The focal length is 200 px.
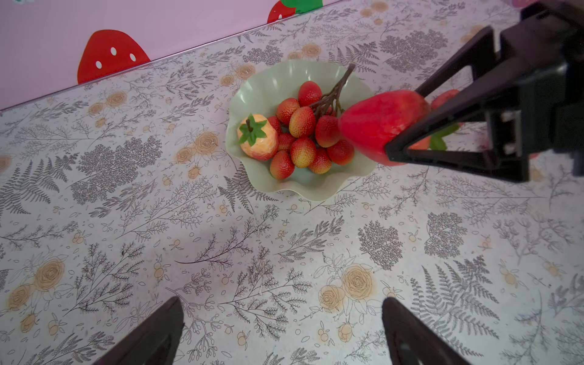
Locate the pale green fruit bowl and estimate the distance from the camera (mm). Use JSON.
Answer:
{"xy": [268, 85], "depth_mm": 333}

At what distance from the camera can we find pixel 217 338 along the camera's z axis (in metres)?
0.25

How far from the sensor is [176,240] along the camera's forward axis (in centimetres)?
29.7

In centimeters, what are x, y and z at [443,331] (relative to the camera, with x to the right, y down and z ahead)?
(19.0, 15.7, 24.3)

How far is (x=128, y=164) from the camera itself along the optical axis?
34.7 cm

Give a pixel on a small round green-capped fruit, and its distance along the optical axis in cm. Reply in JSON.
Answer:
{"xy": [258, 139], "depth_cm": 26.0}

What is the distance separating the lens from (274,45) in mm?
445

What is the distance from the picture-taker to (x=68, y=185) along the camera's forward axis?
13.25 inches

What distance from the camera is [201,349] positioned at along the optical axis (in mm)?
247

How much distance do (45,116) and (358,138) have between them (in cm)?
57.6

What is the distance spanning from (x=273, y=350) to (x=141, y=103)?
0.45 metres

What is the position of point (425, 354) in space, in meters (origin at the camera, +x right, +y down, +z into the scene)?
(0.046, 0.049, 0.066)

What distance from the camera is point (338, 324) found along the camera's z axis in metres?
0.25

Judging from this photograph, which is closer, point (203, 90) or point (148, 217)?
point (148, 217)

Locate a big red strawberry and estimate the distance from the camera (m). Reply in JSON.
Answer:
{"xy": [376, 123], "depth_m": 0.155}

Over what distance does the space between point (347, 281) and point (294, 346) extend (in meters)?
0.10

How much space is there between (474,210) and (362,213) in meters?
0.16

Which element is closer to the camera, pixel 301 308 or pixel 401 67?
pixel 301 308

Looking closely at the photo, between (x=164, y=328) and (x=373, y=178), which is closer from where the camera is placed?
(x=164, y=328)

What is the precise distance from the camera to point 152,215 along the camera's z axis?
312 mm
